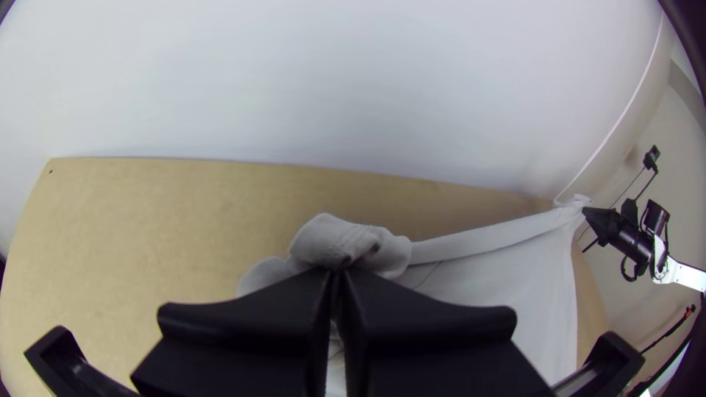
What's the camera's distance to the surface at <266, 108> (centimeters)? Leave out the unit.
26.4
For this photo, is the surface at <389, 157> or the surface at <147, 132> closer to the camera?
surface at <147, 132>
From the camera, how far is the surface at <496, 140> (centimeters)? Leave out the unit.
38.8
I'd like to know the distance between the surface at <147, 346> and the surface at <147, 132>. (Unit: centimeters) Leave out the unit.
23.4
Tell me the distance from the viewpoint to the surface at <219, 27>. (Unit: centimeters) Leave out the unit.
17.3
What is the distance between the camera and the surface at <147, 346> (centimeters)? Leave out the unit.
13.3
